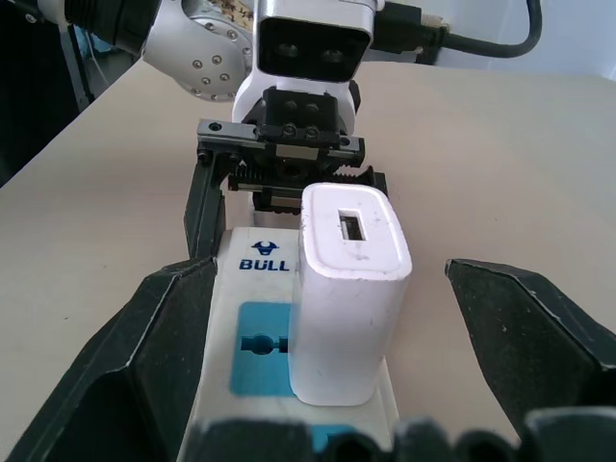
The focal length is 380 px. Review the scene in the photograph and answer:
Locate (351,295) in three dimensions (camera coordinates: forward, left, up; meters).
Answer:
(0.093, -0.012, -0.016)

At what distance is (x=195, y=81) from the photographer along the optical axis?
0.776 ft

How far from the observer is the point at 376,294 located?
0.092 meters

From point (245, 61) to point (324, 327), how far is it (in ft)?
0.620

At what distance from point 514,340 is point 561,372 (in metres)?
0.011

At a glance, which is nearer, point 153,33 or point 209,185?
point 209,185

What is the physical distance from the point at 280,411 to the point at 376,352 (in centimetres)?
3.1

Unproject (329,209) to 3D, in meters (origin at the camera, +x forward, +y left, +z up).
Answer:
(0.114, -0.008, 0.007)

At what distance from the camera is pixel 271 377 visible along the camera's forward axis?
11.3 centimetres

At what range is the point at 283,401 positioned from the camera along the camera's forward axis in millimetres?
108

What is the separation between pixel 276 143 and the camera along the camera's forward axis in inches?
6.97

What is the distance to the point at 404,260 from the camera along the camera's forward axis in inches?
3.75

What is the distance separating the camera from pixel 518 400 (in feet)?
0.238

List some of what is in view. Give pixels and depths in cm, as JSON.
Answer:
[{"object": "charger", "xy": [352, 289], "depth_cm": 9.2}]

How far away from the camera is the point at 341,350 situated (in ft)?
0.330

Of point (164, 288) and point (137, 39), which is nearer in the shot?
point (164, 288)

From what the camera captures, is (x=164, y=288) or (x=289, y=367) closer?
(x=164, y=288)

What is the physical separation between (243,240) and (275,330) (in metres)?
0.049
